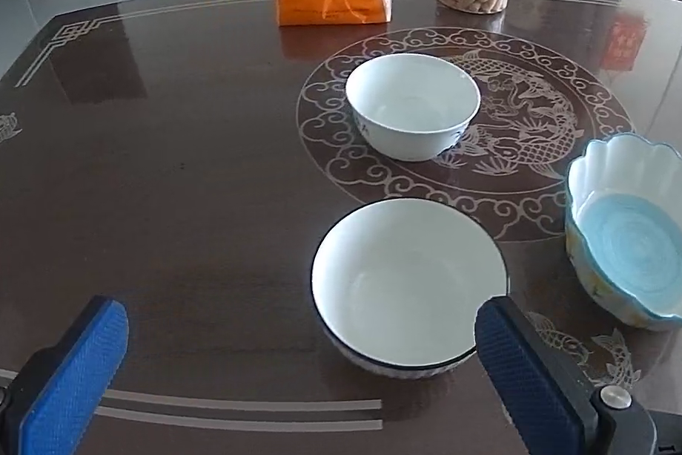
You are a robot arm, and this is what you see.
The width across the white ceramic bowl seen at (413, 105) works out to 108 millimetres.
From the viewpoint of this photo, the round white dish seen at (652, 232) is 293 millimetres away.
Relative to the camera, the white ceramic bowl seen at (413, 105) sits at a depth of 403 millimetres.
